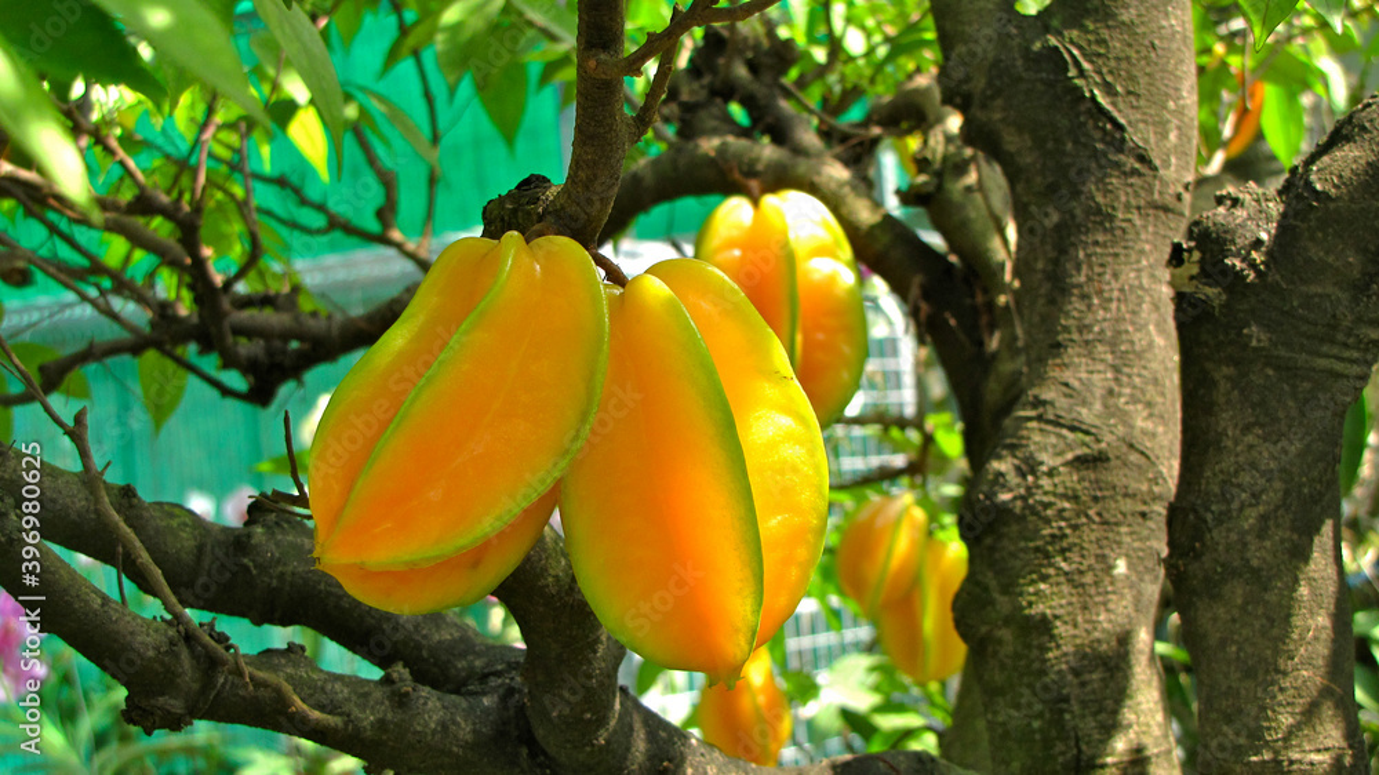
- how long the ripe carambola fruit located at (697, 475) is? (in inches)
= 4.1
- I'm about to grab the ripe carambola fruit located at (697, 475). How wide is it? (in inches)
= 2.7
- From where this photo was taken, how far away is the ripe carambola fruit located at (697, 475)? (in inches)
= 14.0
